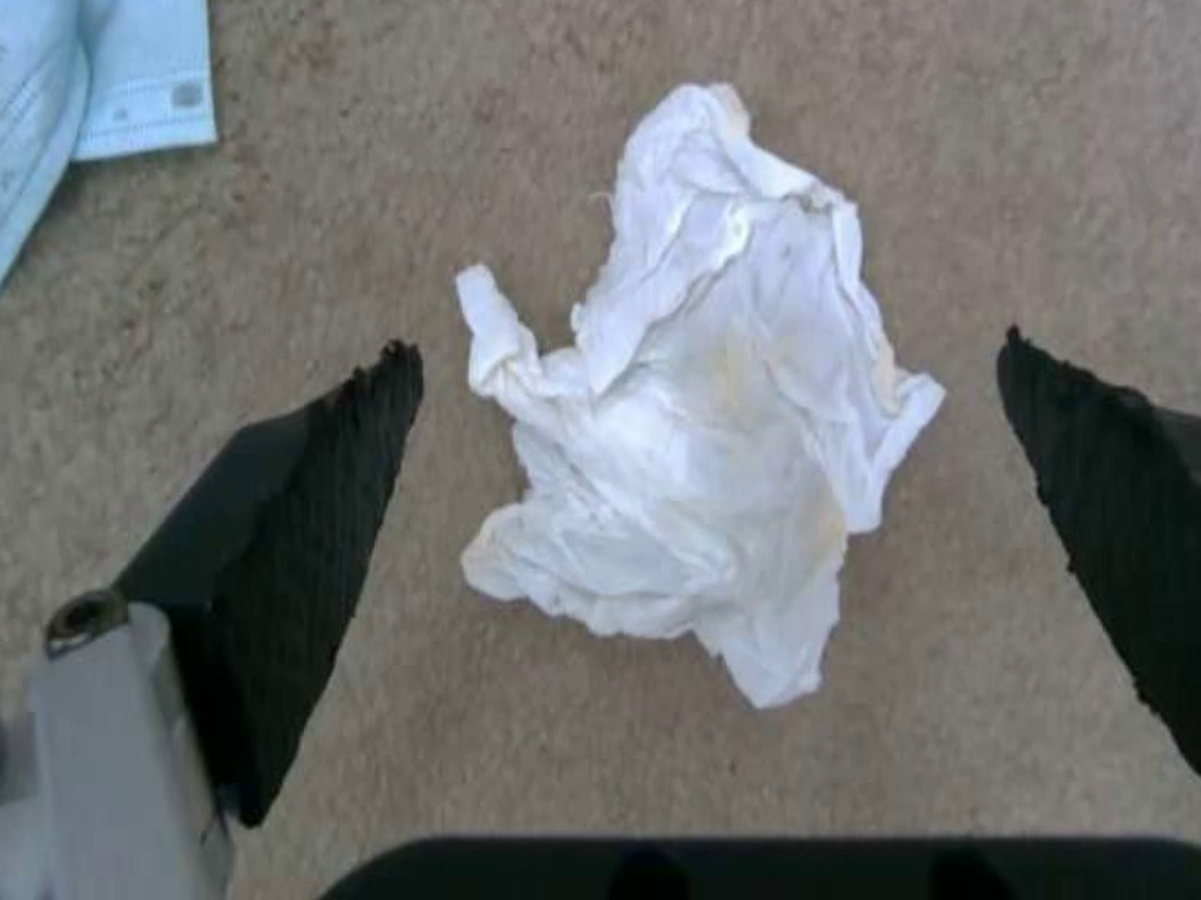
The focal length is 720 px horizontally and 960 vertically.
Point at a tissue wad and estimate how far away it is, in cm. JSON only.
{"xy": [701, 392], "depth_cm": 17.5}
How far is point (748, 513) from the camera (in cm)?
16.3
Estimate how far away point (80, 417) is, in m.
0.187
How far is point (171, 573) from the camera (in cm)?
7.3
